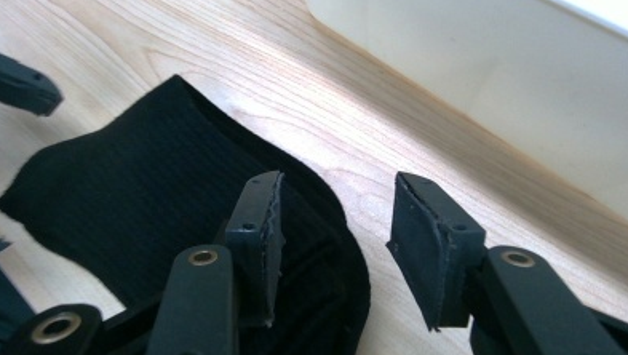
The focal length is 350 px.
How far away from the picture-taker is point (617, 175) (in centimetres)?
12.1

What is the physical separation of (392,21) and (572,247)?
0.116 metres

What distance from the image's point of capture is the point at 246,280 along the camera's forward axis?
0.233 feet

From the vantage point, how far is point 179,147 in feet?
0.463

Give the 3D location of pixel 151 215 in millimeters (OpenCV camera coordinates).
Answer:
(-62, 14, 131)

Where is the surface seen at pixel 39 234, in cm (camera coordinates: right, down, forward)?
(-12.0, 2.5, 14.8)

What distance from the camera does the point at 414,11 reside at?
128mm

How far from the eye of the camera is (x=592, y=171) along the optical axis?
129 mm

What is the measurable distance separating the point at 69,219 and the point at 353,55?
15.3 centimetres

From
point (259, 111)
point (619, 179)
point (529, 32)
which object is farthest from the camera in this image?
point (259, 111)

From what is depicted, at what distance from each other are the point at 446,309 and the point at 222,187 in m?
0.081

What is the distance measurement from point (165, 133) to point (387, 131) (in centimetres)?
9.9

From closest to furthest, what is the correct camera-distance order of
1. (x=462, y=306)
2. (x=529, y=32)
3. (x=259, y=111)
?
(x=462, y=306)
(x=529, y=32)
(x=259, y=111)

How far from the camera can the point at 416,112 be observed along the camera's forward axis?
16.6 centimetres

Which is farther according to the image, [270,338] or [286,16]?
[286,16]

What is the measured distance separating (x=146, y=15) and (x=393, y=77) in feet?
0.500

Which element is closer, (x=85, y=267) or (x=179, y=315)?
(x=179, y=315)

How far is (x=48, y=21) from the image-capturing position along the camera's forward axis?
21.4cm

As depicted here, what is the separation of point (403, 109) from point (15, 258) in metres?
0.199

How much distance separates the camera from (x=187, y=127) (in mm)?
144

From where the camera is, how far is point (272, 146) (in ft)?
0.532

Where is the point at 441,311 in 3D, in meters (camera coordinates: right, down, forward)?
(0.027, 0.028, 0.074)

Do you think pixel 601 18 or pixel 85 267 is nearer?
pixel 601 18
